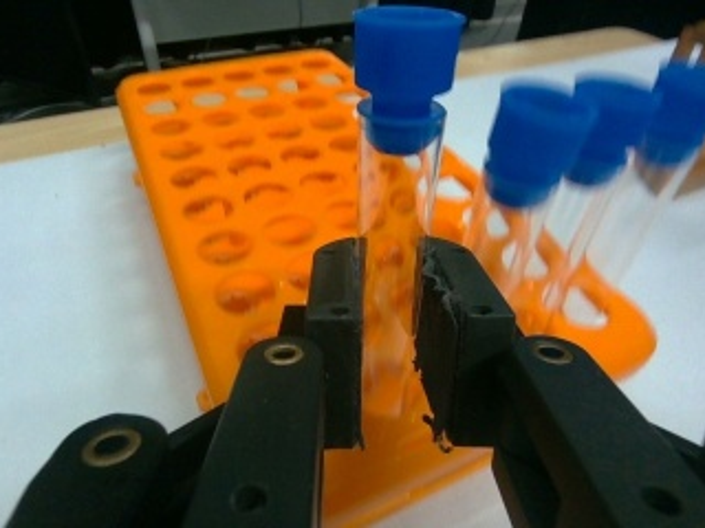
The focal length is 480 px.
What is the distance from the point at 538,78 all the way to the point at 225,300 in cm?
36.7

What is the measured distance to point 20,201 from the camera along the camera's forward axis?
248mm

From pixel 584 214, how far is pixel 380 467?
0.247 feet

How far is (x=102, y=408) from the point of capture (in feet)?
0.542

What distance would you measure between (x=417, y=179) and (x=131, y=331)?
16.0 cm

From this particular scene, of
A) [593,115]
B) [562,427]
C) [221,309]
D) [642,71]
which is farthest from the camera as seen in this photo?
[642,71]

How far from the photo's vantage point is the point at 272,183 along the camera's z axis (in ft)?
0.610

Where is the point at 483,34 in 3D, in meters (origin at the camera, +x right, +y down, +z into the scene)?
(0.644, -1.133, 2.358)

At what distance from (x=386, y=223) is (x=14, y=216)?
243 mm

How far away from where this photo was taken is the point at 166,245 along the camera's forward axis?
16.1cm

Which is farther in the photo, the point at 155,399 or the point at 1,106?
the point at 1,106

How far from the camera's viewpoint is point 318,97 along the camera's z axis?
24.4 centimetres

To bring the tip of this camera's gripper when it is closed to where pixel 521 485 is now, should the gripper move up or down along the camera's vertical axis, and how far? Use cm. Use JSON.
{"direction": "down", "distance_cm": 2.5}

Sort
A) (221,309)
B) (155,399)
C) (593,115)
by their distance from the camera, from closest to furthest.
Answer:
1. (593,115)
2. (221,309)
3. (155,399)

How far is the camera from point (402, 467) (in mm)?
99

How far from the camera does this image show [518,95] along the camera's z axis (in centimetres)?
8.4

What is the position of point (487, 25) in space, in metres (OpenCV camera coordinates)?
(0.696, -1.230, 2.464)

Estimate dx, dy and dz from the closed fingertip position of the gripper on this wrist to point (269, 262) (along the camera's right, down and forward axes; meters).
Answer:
(-0.034, -0.008, 0.039)

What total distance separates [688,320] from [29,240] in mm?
304

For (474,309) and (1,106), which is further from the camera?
(1,106)

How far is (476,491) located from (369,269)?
4.24 inches

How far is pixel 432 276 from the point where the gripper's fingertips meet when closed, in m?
0.028

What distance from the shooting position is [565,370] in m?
0.068

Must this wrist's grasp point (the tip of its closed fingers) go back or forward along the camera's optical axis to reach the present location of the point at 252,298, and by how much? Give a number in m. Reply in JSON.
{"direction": "forward", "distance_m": 0.029}

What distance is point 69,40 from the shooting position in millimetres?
1304

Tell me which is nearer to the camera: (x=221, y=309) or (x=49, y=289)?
(x=221, y=309)

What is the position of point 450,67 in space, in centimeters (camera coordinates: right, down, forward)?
(1.3, -2.5, 6.2)
